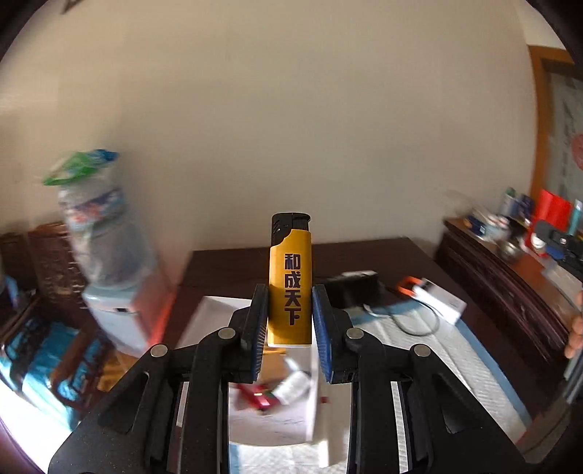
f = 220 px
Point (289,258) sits 0.123 meters from the camera.
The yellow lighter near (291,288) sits 0.117 meters from the camera.
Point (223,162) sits 0.652 meters from the camera.
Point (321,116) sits 0.618 meters from the camera.
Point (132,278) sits 0.596 meters from the camera.
